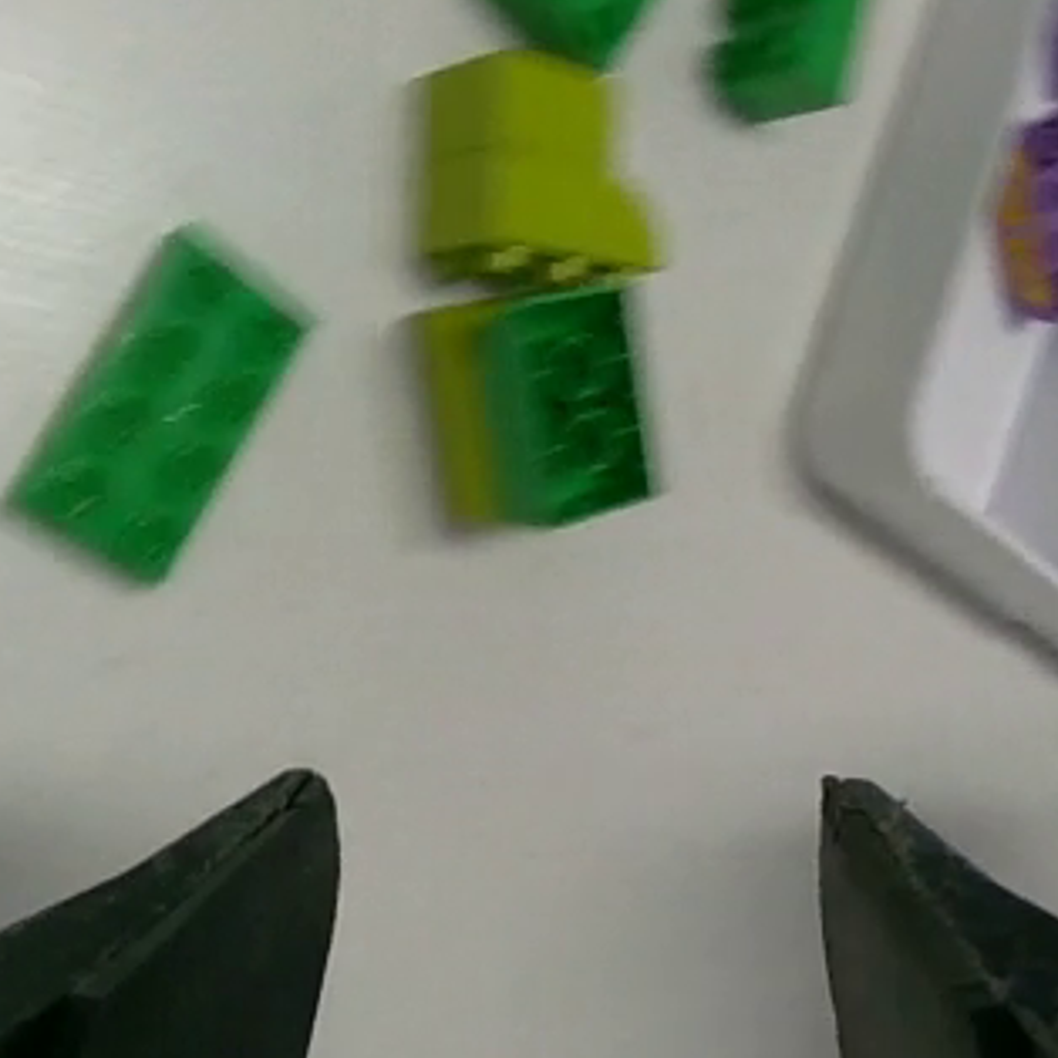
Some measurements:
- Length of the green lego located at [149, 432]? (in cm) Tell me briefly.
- Roughly 6.3 centimetres at its longest.
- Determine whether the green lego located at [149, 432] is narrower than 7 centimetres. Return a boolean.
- True
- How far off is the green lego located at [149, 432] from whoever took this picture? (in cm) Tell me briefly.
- Somewhere near 25.2 centimetres.
